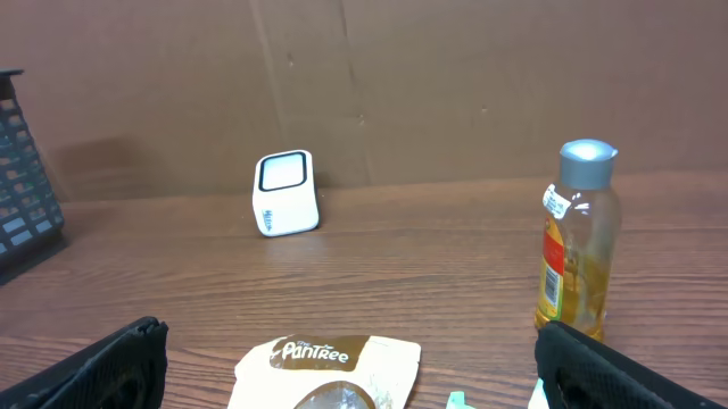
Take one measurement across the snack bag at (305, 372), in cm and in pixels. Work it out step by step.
True size ≈ 14.4 cm
Edges: (236, 372), (416, 372)
Apparent size = 416 - 236 = 180 px
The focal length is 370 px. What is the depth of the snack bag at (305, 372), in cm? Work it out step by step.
Depth = focal length * true size / apparent size = 370 * 14.4 / 180 = 29.6 cm
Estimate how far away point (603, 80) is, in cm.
50.4
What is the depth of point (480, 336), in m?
0.319
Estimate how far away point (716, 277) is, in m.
0.335
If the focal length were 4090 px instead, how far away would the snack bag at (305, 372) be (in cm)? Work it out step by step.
Depth = focal length * true size / apparent size = 4090 * 14.4 / 180 = 327.2 cm
